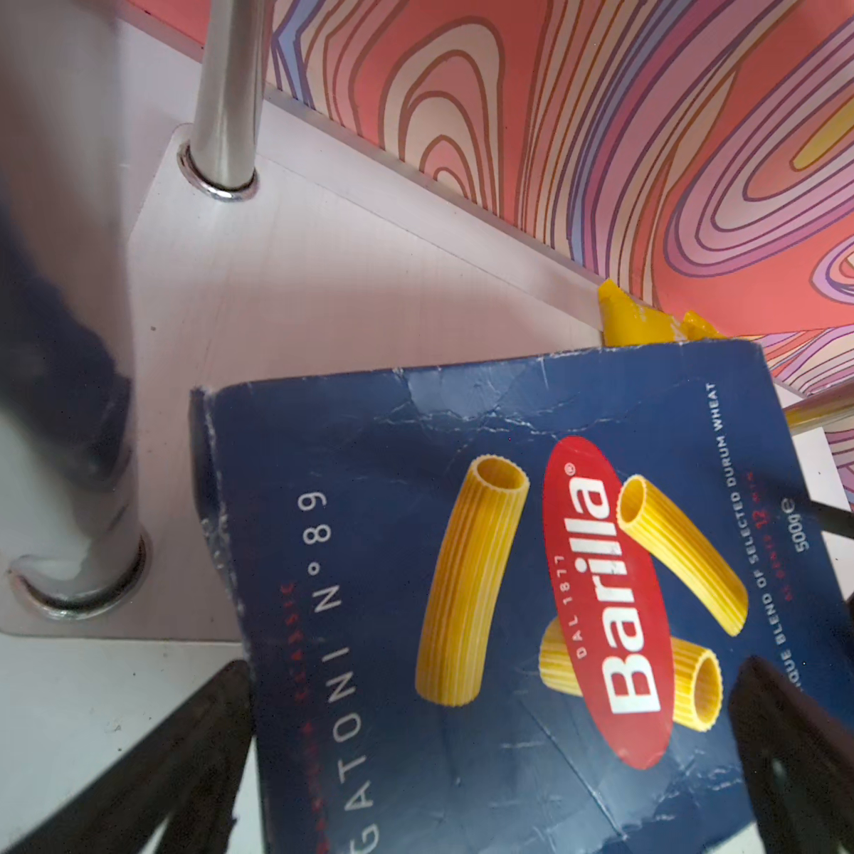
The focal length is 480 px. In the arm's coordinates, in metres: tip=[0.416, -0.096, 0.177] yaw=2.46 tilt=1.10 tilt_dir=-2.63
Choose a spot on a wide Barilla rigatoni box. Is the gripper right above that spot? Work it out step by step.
Wide Barilla rigatoni box: at (514, 549)
Where the gripper would land: (449, 696)
Error right in the image ≈ 0.014 m
Error up in the image ≈ 0.031 m
Image right, in the arm's axes = (cos(yaw), sin(yaw)) = (cos(2.46), sin(2.46)) = (-0.777, 0.630)
Image up, in the arm's axes = (-sin(yaw), cos(yaw)) = (-0.630, -0.777)
Move = error right * image right + error up * image up = 0.014 * (-0.777, 0.630) + 0.031 * (-0.630, -0.777) = (-0.030, -0.015) m
Target = tip + move = (0.416, -0.096) + (-0.030, -0.015) = (0.386, -0.111) m
Length of the move = sqrt((-0.030)^2 + (-0.015)^2) = 0.034 m
Lined up (within 0.02 m)? 0.034 >= 0.02, so no
